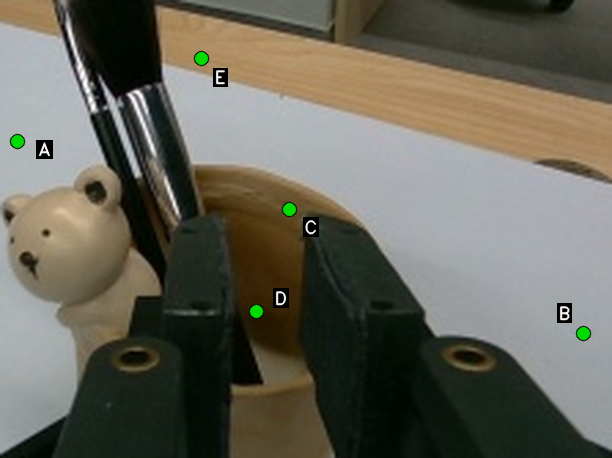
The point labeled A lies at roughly 294 mm from the camera.
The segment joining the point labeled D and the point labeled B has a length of 117 mm.
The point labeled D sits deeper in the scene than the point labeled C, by 34 mm.
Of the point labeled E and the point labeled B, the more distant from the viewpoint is the point labeled E.
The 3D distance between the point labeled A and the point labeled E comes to 138 mm.
